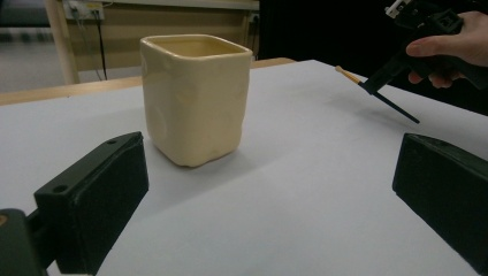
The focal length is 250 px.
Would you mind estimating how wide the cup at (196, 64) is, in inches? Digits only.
3.9

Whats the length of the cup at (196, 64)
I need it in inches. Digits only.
5.4

